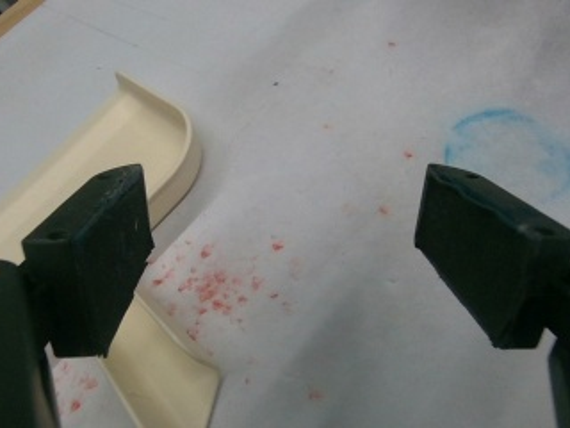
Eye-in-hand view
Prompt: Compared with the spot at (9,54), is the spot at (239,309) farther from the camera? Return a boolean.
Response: false

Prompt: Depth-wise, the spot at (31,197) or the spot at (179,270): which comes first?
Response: the spot at (179,270)

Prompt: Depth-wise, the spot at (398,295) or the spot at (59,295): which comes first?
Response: the spot at (59,295)

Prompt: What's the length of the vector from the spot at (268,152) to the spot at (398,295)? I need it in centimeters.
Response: 9.0 cm

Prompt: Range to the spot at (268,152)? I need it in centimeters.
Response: 19.0 cm

